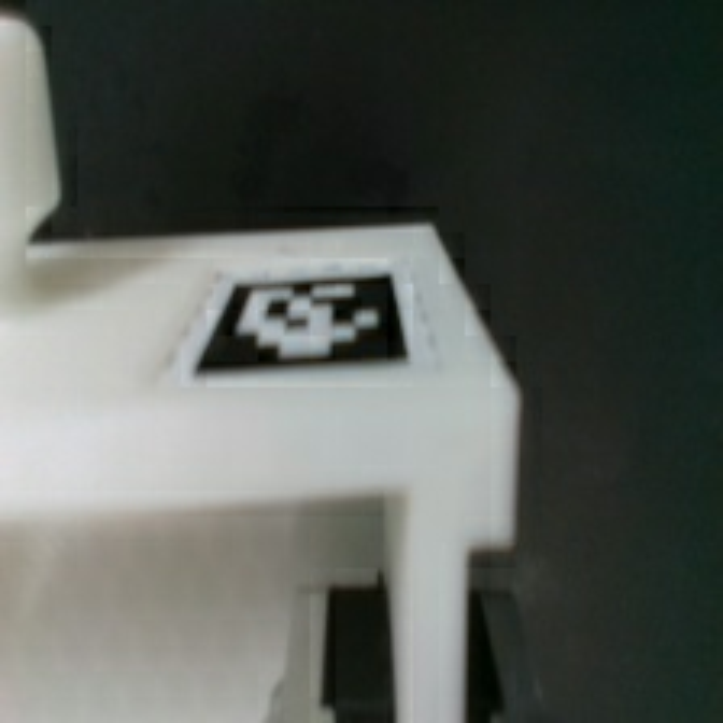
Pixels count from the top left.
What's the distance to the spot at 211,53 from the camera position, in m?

0.117

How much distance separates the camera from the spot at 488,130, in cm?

12.2

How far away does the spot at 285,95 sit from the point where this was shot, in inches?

4.7

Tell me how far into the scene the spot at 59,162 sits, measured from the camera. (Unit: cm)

12.1

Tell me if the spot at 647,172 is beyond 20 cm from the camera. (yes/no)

No

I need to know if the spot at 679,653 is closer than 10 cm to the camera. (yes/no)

No

